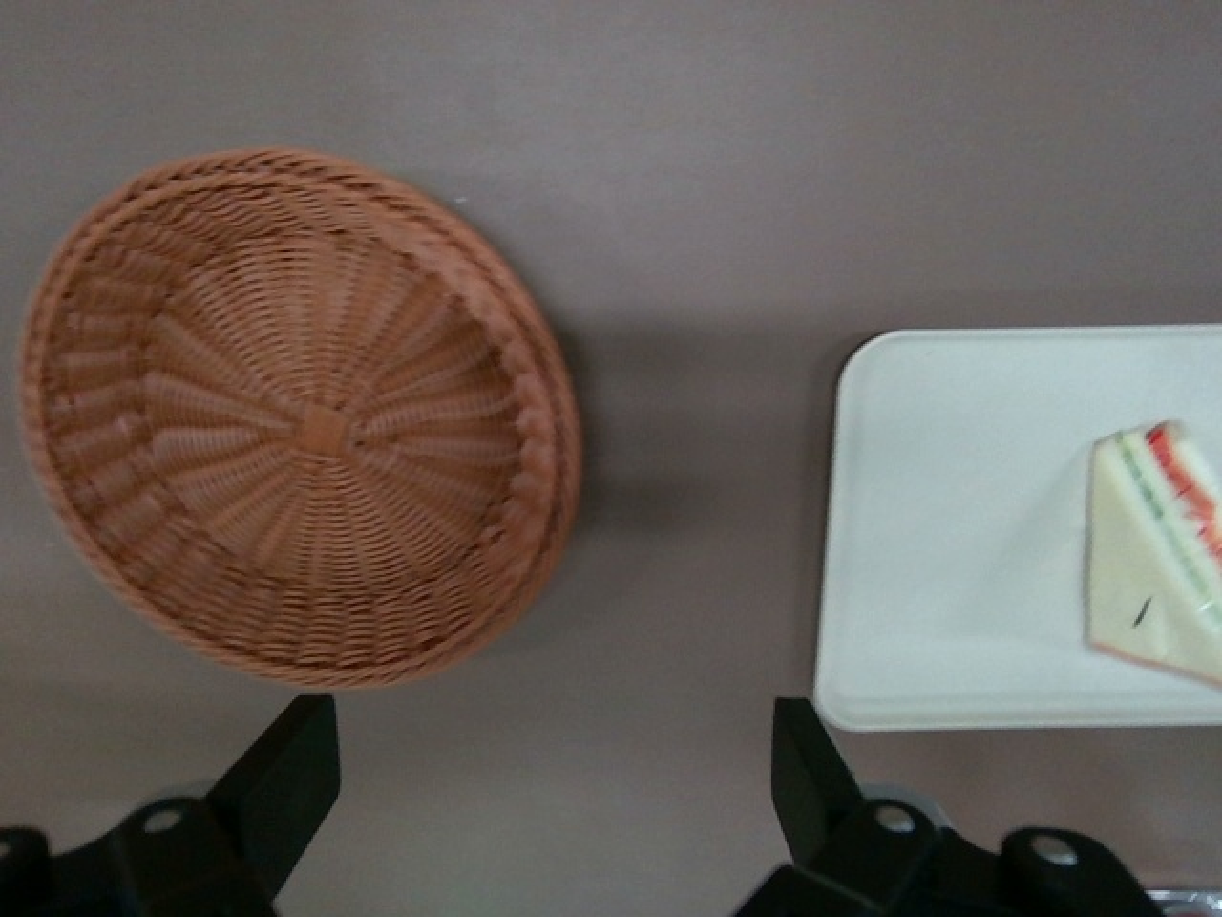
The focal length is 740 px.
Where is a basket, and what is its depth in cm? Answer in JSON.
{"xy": [296, 411], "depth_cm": 42.5}
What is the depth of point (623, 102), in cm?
38.3
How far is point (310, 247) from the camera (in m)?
0.394
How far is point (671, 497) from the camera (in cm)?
45.4
